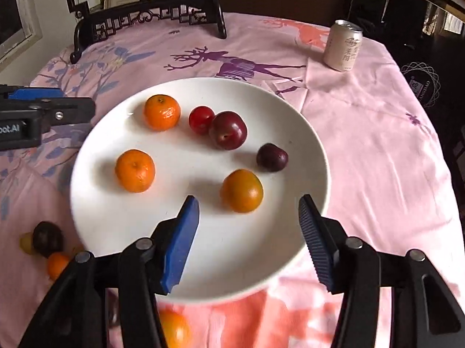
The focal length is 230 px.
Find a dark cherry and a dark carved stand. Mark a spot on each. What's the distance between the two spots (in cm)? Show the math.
Dark cherry: pixel (271, 157), depth ≈ 21.2 cm
Dark carved stand: pixel (147, 11), depth ≈ 43.0 cm
Gap across the image ≈ 42.2 cm
Depth gap = 43.0 − 21.2 = 21.8 cm
Total distance = √(gap across the image² + depth gap²) = √(42.2² + 21.8²) = 47.5 cm
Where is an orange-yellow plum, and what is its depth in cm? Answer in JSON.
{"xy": [242, 190], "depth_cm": 18.0}
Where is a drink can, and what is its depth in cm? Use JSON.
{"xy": [342, 46], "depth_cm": 35.7}
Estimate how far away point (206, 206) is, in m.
0.200
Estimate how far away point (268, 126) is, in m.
0.261
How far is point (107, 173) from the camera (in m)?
0.206
